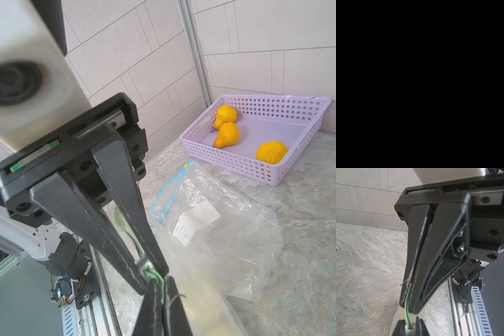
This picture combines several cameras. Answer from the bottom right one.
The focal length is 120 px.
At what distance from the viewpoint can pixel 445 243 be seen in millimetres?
90

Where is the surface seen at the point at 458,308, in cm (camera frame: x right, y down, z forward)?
(14.4, 20.1, 44.1)

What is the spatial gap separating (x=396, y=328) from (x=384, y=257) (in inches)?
18.45

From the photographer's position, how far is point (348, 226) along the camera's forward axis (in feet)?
1.95

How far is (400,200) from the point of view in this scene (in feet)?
0.40

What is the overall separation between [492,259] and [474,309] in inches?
15.85

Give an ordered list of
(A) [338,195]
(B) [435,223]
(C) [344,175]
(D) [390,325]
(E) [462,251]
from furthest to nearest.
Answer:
(A) [338,195], (C) [344,175], (D) [390,325], (E) [462,251], (B) [435,223]

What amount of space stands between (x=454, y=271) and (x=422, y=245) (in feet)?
0.17

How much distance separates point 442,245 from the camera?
0.295 feet

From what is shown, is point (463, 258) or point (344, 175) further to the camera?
point (344, 175)

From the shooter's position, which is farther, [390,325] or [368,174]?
[368,174]

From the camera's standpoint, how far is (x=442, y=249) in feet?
0.30

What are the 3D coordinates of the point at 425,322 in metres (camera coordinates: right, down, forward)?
(0.019, 0.230, 0.392)

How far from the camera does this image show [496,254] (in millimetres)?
113

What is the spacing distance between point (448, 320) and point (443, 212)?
0.42 metres

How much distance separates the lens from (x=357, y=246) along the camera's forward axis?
52.8cm

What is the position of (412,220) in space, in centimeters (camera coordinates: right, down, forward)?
(-0.7, -2.6, 10.3)

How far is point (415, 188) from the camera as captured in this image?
0.12 metres

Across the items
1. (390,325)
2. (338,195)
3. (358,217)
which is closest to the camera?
(390,325)

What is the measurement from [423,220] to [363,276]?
43.6cm

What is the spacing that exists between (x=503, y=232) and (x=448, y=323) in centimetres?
39.6

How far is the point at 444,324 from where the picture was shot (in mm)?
401

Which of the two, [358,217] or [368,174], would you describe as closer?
[368,174]
